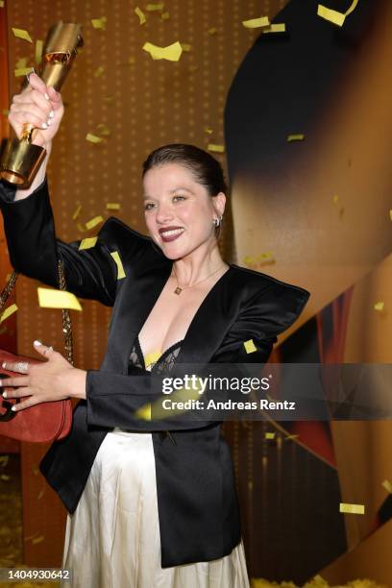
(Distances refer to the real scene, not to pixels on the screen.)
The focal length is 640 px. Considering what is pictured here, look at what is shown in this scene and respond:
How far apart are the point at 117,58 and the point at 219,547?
7.48ft

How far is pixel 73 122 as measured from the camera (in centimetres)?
311

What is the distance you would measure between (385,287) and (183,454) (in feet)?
5.22

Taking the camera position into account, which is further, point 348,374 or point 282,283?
point 348,374

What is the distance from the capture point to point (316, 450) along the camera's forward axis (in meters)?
3.22

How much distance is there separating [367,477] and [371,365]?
22.4 inches

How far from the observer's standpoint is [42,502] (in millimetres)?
3320

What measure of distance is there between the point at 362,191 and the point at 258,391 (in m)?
1.08

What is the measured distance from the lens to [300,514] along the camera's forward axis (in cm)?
331

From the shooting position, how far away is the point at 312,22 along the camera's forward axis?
3.03m

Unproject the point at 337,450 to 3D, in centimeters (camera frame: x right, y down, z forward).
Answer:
(71, 78, 318)

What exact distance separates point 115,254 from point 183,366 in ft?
1.60

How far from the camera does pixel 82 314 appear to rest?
325cm

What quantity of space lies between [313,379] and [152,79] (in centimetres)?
166

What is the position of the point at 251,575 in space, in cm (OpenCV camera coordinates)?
(29, 148, 336)

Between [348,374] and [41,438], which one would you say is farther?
[348,374]

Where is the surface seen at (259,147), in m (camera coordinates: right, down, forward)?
(0.31, -0.71, 3.12)

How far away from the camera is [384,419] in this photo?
3.09 meters

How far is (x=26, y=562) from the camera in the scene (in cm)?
332

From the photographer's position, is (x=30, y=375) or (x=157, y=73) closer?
(x=30, y=375)

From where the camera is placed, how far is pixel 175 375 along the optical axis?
1.76 meters
